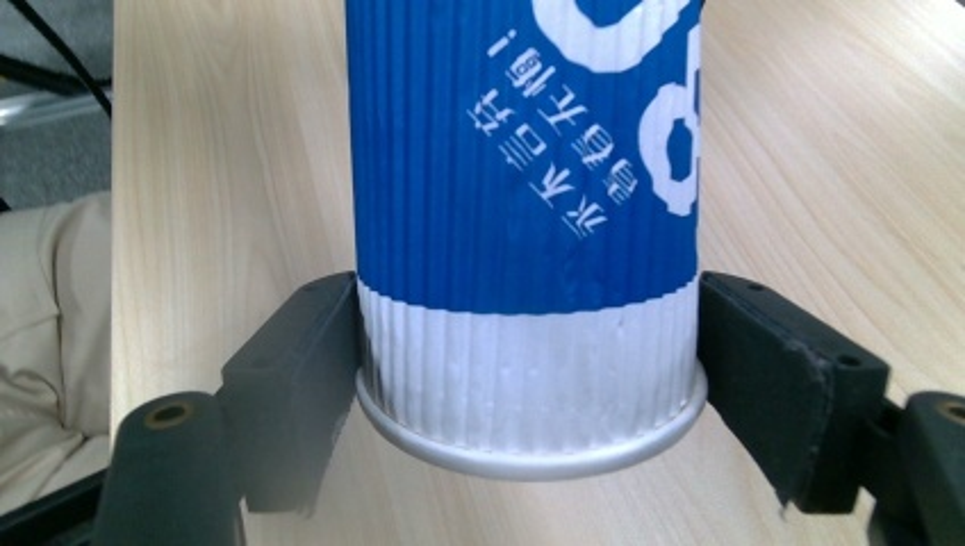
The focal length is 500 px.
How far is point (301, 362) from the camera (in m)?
0.067
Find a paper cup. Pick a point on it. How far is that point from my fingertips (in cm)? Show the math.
Where the fingertips would meet: pixel (520, 301), depth ≈ 11.2 cm
Paper cup: pixel (526, 114), depth ≈ 6.4 cm
Ahead = object depth - fingertip depth = 6.4 - 11.2 = -4.8 cm
Right of the fingertips ≈ -0.3 cm
Down from the fingertips ≈ -2.7 cm
Total distance = √(ahead² + right² + down²) = √((-4.8)² + (-0.3)² + (-2.7)²) = 5.5 cm
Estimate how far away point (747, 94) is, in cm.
32.2
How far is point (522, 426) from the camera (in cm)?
7.3
